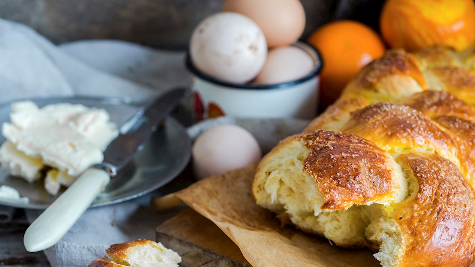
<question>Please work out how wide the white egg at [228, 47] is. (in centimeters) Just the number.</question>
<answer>4.6</answer>
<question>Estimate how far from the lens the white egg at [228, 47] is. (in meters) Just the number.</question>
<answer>0.536</answer>
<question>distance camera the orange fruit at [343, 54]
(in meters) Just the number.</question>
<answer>0.604</answer>
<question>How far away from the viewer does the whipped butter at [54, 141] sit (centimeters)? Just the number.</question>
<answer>48.7</answer>
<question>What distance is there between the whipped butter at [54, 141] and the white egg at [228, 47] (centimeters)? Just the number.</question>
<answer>13.0</answer>
